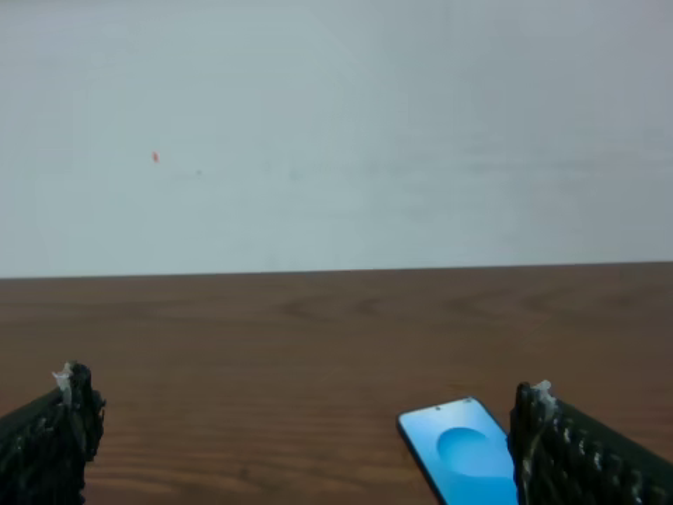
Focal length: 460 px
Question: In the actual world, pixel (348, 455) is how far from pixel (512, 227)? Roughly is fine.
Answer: roughly 16 inches

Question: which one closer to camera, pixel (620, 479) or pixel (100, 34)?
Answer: pixel (620, 479)

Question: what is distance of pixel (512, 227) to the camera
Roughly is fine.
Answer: roughly 25 inches

